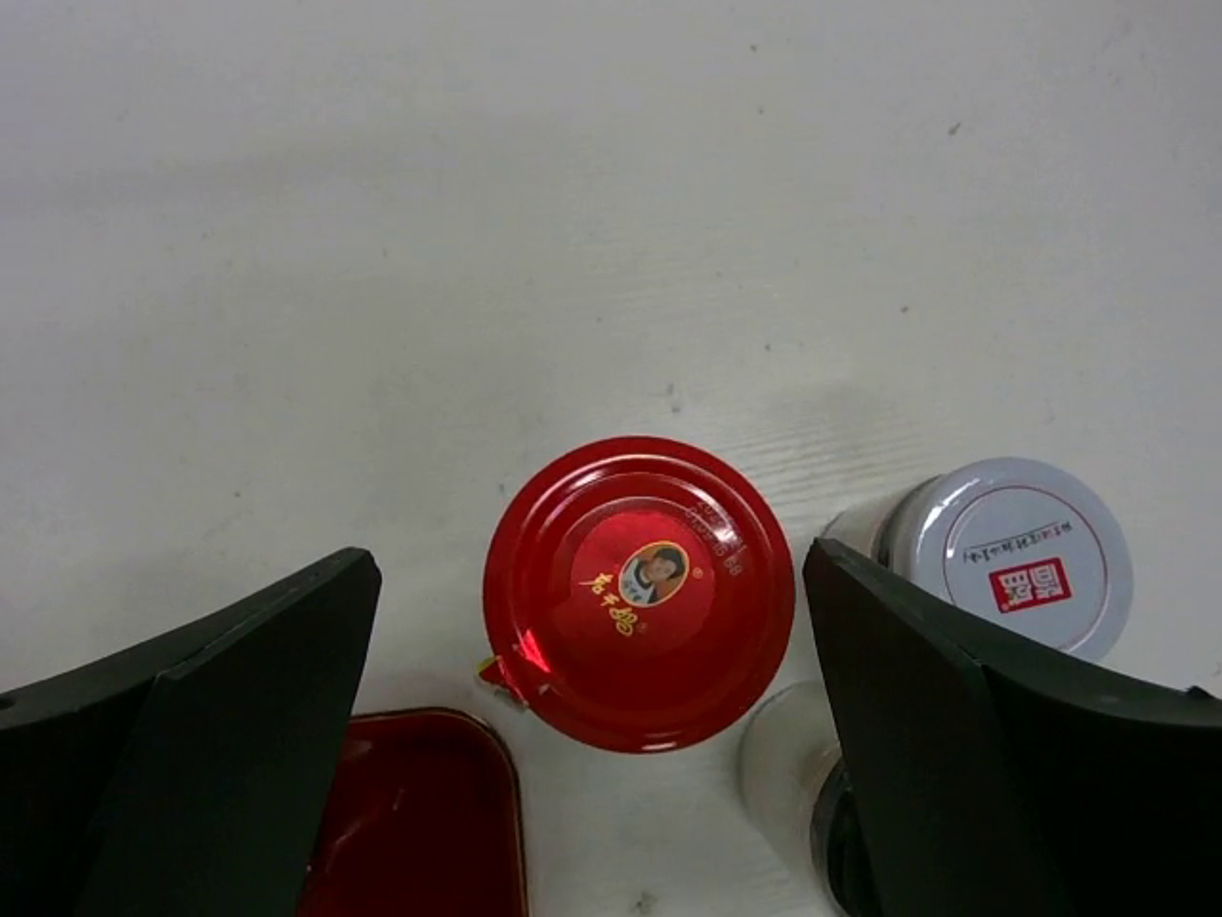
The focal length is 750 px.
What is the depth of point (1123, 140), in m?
0.333
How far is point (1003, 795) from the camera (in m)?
0.074
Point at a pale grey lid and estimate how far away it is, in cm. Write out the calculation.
Position in the image: (1007, 539)
Edges: (913, 495), (1131, 592)
Span in pixels = sqrt((1131 - 913)^2 + (592 - 495)^2) = 239 px
Physical span: about 6.2 cm
Depth = focal length * physical span / span in pixels = 750 * 6.2 / 239 = 19.5 cm
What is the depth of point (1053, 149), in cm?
33.0
